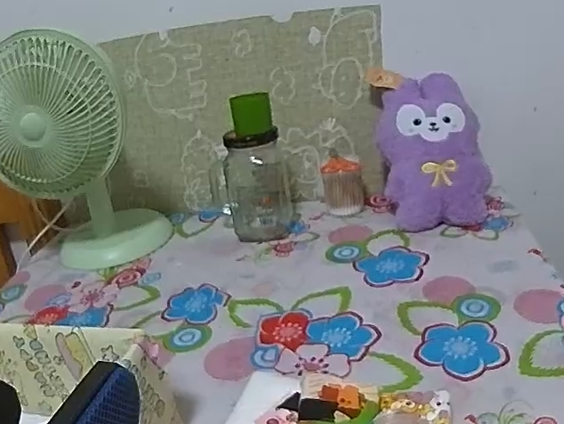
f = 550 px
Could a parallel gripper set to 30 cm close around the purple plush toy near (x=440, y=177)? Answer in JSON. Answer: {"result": true}
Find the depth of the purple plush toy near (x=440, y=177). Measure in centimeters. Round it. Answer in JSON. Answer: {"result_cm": 68}
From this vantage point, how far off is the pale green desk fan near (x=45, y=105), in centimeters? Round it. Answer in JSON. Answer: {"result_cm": 54}
